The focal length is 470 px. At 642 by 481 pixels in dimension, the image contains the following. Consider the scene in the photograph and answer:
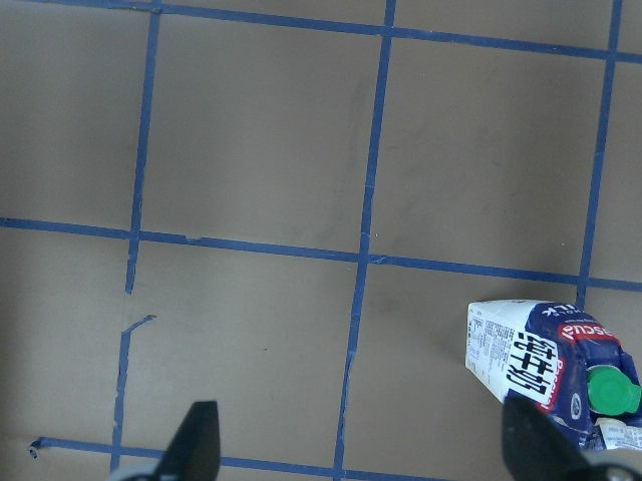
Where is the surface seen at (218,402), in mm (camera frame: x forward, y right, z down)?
(506, -114, 176)

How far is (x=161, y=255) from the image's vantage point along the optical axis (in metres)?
0.496

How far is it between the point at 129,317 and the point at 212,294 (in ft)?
0.303

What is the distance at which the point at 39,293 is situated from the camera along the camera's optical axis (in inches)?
19.68

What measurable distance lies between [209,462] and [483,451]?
0.460m

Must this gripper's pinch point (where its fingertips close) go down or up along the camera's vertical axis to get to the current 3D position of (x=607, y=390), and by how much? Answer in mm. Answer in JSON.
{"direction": "down", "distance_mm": 43}

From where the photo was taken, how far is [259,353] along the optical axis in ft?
1.650

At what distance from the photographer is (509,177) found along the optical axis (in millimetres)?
491

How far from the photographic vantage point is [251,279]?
0.498 m

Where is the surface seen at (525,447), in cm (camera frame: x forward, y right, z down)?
(13.0, 5.6, 5.8)

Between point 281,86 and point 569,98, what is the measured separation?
0.300 m

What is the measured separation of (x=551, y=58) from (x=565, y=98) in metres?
0.044

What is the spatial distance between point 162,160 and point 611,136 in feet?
1.550

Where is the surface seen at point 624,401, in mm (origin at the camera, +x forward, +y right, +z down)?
(310, 201, 108)

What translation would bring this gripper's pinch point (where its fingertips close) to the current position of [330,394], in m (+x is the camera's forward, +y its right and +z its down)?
(0.345, -0.004, 0.109)

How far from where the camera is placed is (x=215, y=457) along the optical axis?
14.0cm

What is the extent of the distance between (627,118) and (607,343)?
0.280 meters

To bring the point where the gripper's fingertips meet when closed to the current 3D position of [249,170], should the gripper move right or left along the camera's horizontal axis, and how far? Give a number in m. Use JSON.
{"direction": "left", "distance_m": 0.089}

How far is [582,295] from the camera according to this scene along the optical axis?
0.499 m

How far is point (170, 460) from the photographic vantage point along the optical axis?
11.1 cm

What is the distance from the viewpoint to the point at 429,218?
0.494m

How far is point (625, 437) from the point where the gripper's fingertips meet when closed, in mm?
250
